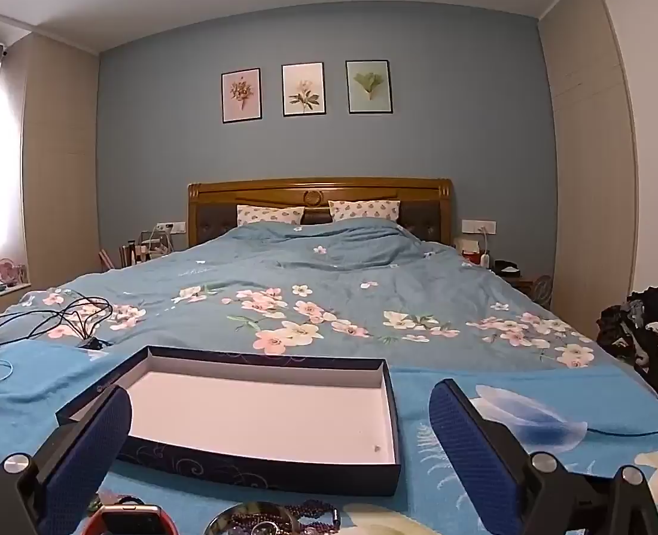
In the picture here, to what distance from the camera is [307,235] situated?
2095mm

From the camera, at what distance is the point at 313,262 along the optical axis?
1.566m

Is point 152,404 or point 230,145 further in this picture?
point 230,145

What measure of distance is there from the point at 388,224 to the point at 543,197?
1.247 metres

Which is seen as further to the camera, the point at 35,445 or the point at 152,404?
the point at 152,404

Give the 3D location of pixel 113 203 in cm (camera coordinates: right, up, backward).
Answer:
(-175.3, 55.1, -263.0)

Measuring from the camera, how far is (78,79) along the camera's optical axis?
86.40 inches

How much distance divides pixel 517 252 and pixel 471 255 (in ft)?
1.343

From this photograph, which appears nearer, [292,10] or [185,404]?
[185,404]

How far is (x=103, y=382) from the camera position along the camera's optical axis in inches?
12.70

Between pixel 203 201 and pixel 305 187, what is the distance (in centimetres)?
73.8

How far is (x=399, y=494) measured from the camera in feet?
0.764

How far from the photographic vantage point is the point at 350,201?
2253 mm

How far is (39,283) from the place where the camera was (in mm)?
2013

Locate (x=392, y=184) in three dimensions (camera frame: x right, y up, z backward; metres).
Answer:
(0.416, 0.538, -2.324)

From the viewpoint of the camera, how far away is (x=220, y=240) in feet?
6.762

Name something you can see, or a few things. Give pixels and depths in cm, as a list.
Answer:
- box (253, 463): 23.0 cm

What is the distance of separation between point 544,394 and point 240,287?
813 mm
